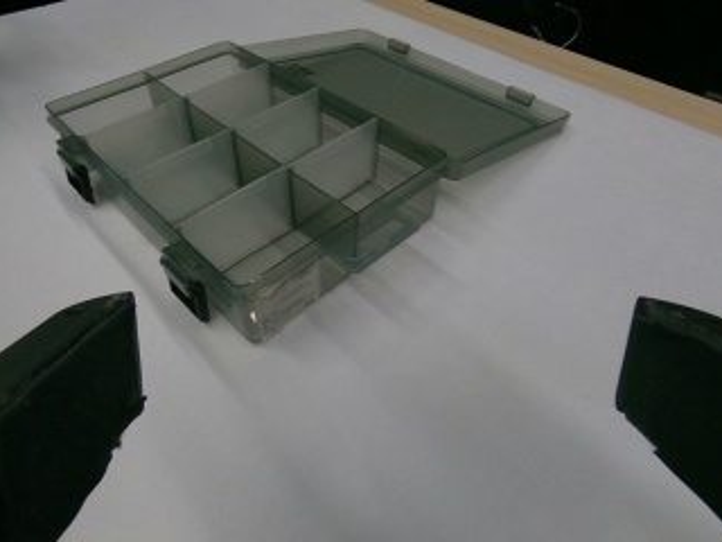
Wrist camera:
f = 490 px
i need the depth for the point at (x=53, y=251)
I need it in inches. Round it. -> 10
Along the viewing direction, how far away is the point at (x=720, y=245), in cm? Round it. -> 28
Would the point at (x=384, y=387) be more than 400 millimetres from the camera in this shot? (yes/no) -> No
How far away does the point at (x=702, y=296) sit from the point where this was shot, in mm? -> 250
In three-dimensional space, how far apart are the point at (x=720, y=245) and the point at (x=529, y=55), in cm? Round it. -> 26
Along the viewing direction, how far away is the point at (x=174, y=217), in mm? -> 263
